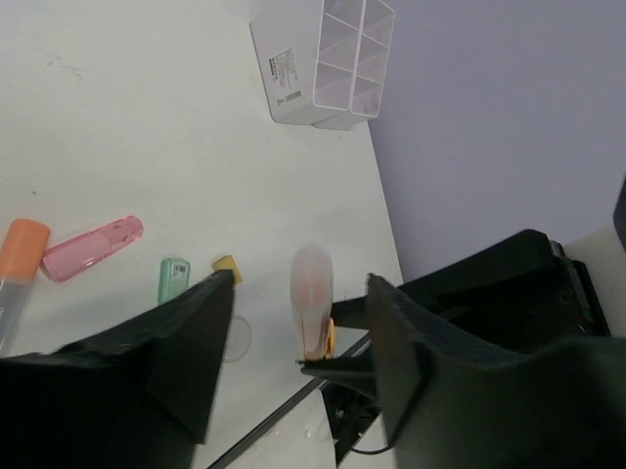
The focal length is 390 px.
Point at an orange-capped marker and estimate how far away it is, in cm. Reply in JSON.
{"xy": [26, 236], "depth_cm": 26.3}
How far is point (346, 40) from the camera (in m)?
0.532
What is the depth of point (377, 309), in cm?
10.4
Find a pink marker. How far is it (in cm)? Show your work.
Location: (66, 259)
Endpoints: (44, 271), (141, 222)
Span in the image = √((141 - 44)² + (271 - 222)²) = 109 px
Actual span ≈ 8.5 cm
Distance = focal length × actual span / span in the image = 390 × 8.5 / 109 = 30.4 cm
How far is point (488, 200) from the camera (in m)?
0.703
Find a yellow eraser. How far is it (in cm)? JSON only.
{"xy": [225, 261], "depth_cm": 40.9}
